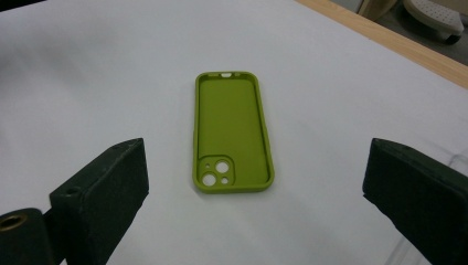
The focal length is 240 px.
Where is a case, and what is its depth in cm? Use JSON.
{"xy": [232, 133], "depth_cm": 25.8}
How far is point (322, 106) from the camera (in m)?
0.289
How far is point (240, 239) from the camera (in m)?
0.198
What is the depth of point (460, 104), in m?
0.302
